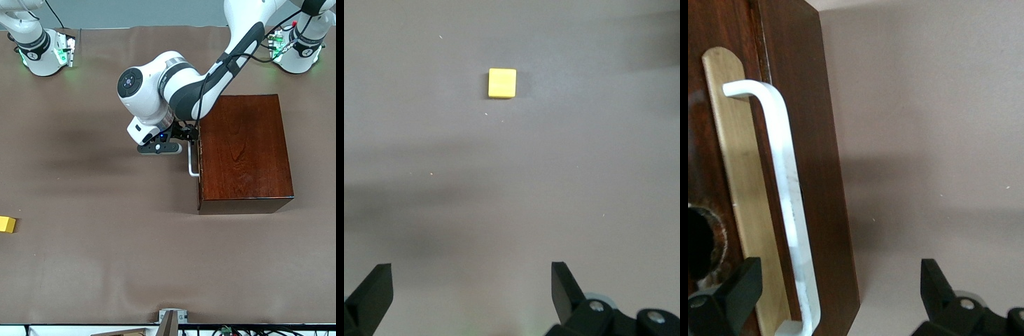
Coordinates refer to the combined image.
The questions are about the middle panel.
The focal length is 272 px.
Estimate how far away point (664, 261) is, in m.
0.630
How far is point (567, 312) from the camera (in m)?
0.124
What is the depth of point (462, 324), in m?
0.670
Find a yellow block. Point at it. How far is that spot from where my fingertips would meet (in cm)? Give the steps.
Where the fingertips would meet: pixel (472, 267), depth ~ 16.4 cm
Yellow block: pixel (502, 83), depth ~ 50.0 cm
Forward = object depth - fingertip depth = 50.0 - 16.4 = 33.6 cm
Right of the fingertips ~ 3.4 cm
Down from the fingertips ~ -21.9 cm
Straight-line distance = sqrt(forward**2 + right**2 + down**2) = sqrt(33.6**2 + 3.4**2 + (-21.9)**2) = 40.3 cm
